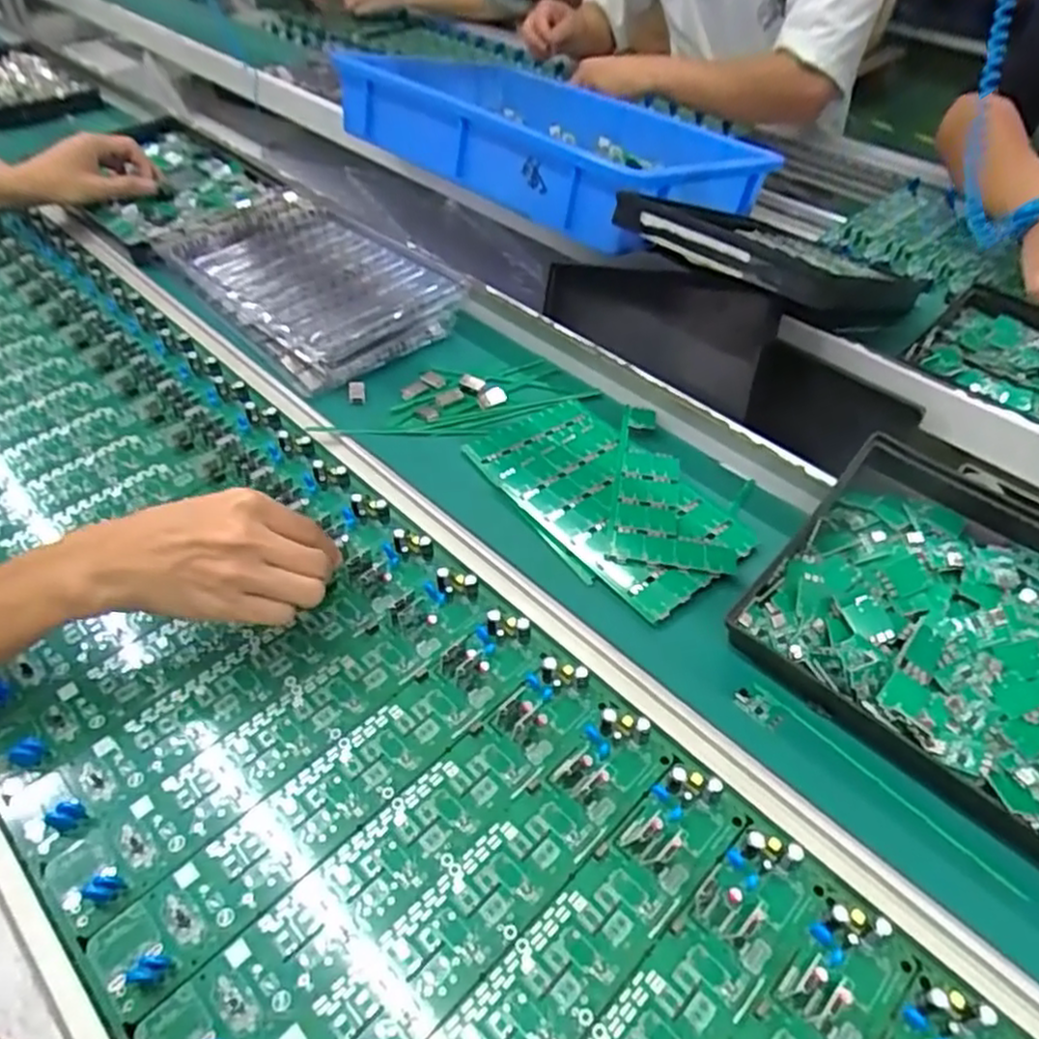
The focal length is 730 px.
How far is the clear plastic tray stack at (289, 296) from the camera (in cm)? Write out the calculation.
Edges: (187, 229), (414, 352)
Physical size ≈ 24.3 cm
Size in the image = √((414 − 187)² + (352 − 229)²) = 258 px
Depth = focal length × physical size / size in the image = 730 × 24.3 / 258 = 68.8 cm
